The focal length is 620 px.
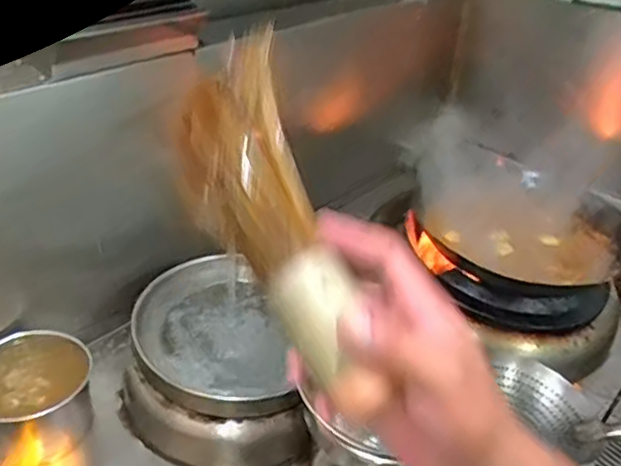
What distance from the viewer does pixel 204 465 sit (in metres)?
0.926

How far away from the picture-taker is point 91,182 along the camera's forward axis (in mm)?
1061

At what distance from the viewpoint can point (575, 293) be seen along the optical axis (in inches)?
42.47

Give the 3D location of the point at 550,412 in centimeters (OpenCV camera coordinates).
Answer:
(40.3, 30.2, 104.4)

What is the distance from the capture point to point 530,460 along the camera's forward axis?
34.3 centimetres

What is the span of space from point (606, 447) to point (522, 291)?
0.276 m

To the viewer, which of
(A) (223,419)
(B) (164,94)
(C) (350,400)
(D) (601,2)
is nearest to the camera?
(C) (350,400)

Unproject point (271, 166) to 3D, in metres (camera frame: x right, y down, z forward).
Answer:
(-0.025, -0.042, 0.392)

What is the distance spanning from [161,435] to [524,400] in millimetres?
602

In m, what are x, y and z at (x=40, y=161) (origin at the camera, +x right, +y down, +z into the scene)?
(-0.447, -0.119, 1.028)

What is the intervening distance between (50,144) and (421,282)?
83.4 cm

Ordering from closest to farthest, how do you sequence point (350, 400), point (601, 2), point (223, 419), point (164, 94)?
1. point (350, 400)
2. point (223, 419)
3. point (164, 94)
4. point (601, 2)

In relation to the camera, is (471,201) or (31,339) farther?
(471,201)

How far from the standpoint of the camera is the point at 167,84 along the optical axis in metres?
1.019

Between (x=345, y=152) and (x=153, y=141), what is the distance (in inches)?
18.66

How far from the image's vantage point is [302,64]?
1626mm

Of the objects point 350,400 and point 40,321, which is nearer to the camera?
point 350,400

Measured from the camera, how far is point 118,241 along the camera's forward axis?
1.089 metres

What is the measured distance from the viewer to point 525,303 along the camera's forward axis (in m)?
1.097

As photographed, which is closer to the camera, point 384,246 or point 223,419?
point 384,246

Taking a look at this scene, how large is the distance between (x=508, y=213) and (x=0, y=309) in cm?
89.9

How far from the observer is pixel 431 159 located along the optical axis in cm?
117.6

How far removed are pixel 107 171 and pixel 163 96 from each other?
0.163m
